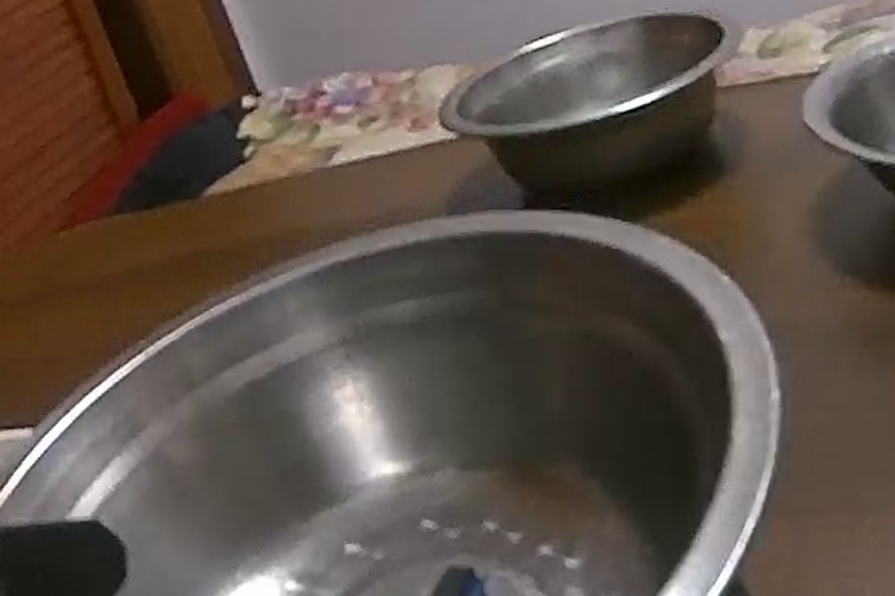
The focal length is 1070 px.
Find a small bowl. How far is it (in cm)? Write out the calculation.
Pixel: (612, 133)
Endpoints: (469, 137), (713, 76)
Size in the image = √((713 − 469)² + (137 − 76)²) = 252 px
Actual size ≈ 9.2 cm
Depth = focal length × actual size ÷ size in the image = 1070 × 9.2 ÷ 252 = 39.1 cm
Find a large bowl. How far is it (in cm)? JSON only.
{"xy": [531, 401], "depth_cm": 19.3}
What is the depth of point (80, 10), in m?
1.226
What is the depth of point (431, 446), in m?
0.203
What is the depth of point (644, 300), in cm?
17.1
